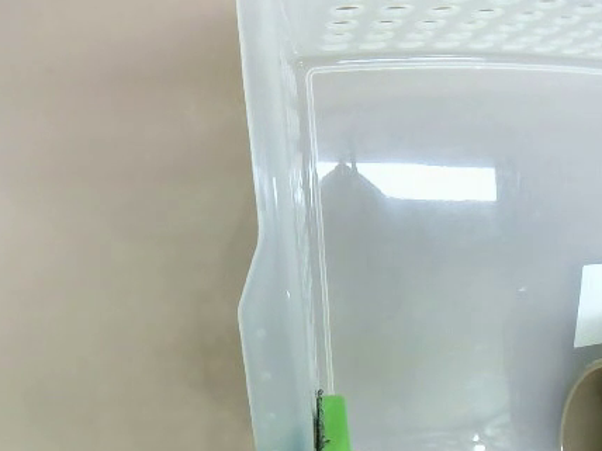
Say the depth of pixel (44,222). 18.7 centimeters
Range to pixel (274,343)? 10.7 centimeters
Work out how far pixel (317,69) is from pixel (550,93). 8.8 centimeters
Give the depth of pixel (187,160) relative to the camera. 18.2 centimeters
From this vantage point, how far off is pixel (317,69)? 17.1 centimeters
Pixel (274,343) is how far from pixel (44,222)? 12.8 centimeters
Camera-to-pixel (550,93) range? 17.2 centimeters
